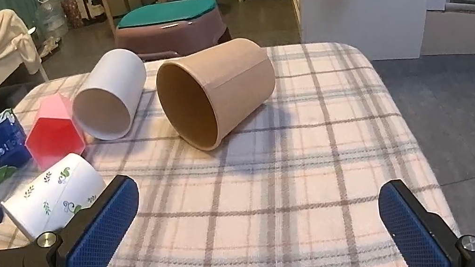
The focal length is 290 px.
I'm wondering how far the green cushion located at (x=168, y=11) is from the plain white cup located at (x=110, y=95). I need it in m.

approximately 0.600 m

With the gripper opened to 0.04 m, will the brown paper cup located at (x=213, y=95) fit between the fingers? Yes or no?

no

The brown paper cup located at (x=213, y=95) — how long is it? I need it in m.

approximately 0.118 m

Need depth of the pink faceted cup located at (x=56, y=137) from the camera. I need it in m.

approximately 0.243 m

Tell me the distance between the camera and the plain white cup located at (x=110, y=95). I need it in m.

approximately 0.264 m

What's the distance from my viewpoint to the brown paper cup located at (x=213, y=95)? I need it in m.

approximately 0.223 m

